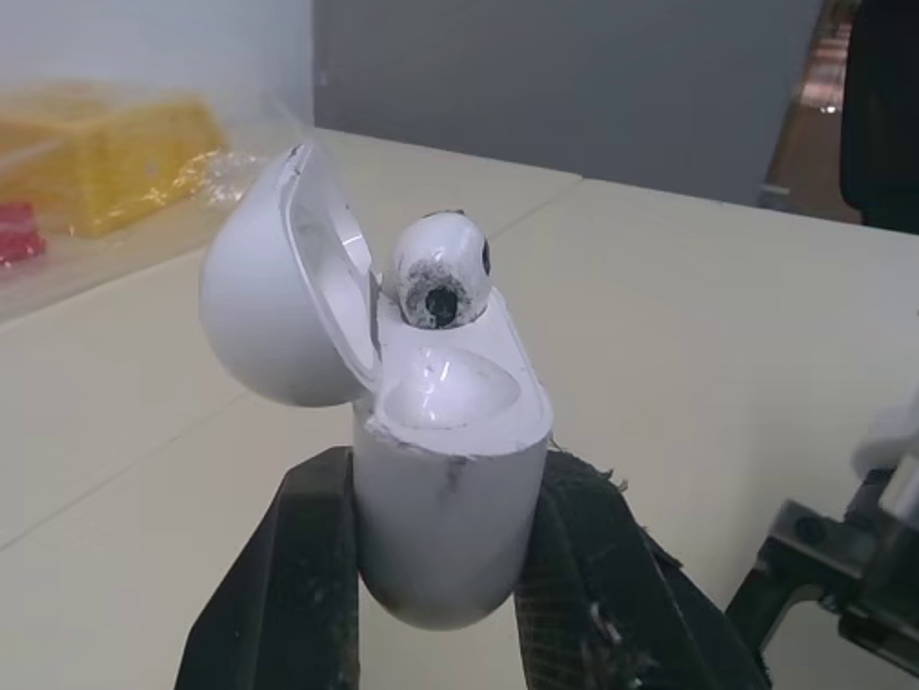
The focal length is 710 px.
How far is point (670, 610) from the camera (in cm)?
6.3
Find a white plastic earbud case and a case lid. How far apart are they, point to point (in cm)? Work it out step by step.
White plastic earbud case: pixel (452, 406), depth ≈ 6.9 cm
Case lid: pixel (290, 286), depth ≈ 6.5 cm
Gap across the image ≈ 1.9 cm
Depth gap = 6.9 − 6.5 = 0.4 cm
Distance = √(gap across the image² + depth gap²) = √(1.9² + 0.4²) = 1.9 cm
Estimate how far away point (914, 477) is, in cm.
13.3
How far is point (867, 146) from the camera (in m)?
0.911
